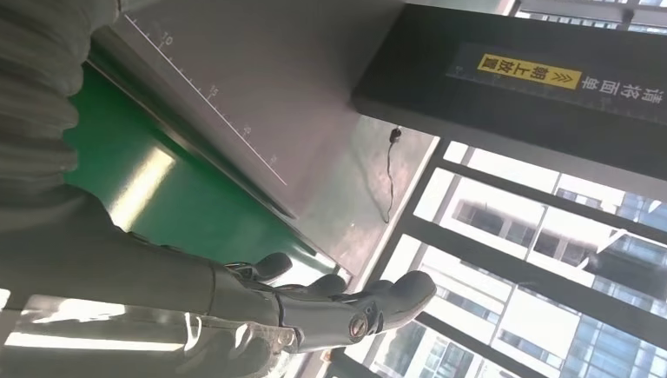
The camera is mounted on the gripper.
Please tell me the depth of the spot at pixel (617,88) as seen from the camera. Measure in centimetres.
about 31.0 cm
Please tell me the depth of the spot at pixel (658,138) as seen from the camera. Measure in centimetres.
about 28.6 cm
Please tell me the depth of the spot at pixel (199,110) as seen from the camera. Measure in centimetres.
about 24.7 cm
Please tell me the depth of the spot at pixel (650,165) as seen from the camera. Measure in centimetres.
about 28.1 cm
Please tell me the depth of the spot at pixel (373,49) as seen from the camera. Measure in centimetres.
about 40.1 cm
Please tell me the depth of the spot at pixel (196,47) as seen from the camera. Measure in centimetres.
about 22.6 cm
